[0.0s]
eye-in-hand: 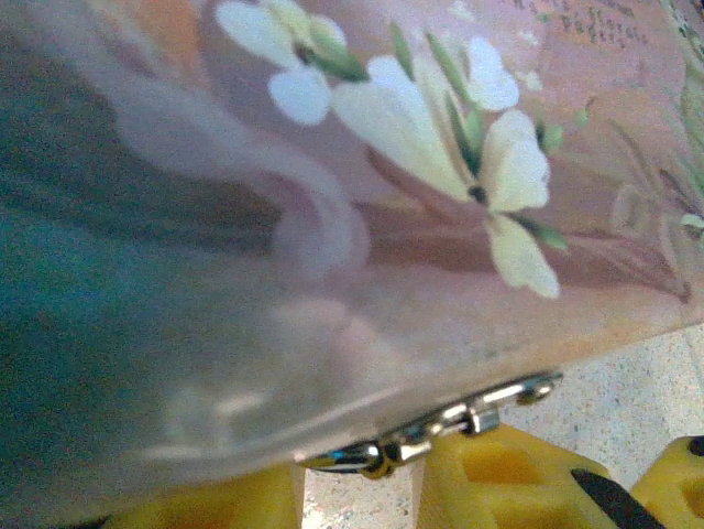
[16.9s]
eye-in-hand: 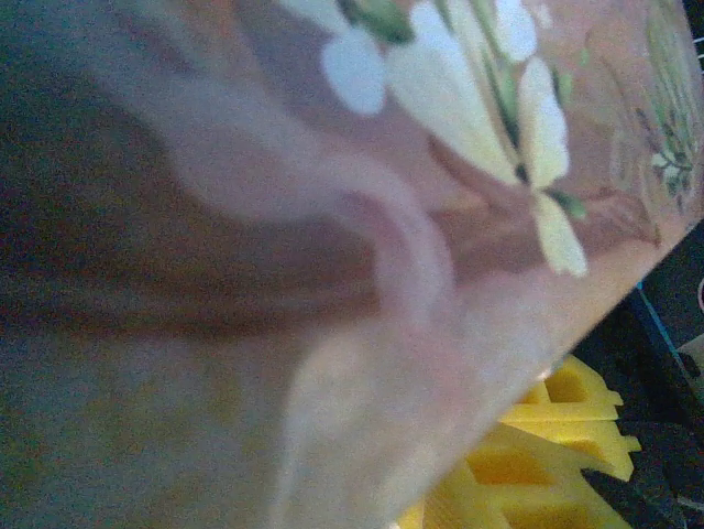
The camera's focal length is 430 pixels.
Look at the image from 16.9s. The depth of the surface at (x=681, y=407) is 4.3 inches.
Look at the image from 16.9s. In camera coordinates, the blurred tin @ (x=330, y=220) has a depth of 2.2 inches.
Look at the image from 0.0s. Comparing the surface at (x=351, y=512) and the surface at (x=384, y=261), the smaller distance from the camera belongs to the surface at (x=384, y=261).
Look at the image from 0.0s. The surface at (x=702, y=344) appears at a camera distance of 14.0 inches.
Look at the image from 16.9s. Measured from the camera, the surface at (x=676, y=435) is 4.1 inches away.
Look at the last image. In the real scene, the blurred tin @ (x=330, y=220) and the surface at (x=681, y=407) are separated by 4.4 inches, point to point.
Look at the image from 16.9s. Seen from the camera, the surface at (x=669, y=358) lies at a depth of 4.7 inches.
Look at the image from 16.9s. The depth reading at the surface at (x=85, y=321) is 1.6 inches.
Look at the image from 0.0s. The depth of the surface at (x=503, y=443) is 2.7 inches.
